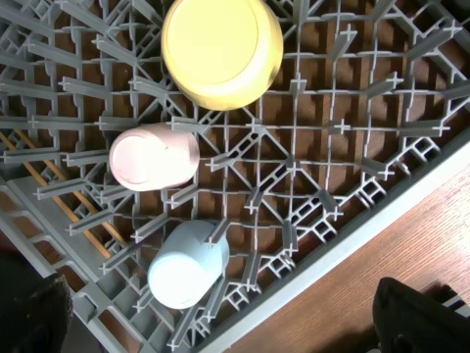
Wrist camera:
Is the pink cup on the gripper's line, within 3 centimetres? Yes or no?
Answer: No
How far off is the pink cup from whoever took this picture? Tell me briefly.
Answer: Close to 28.8 centimetres.
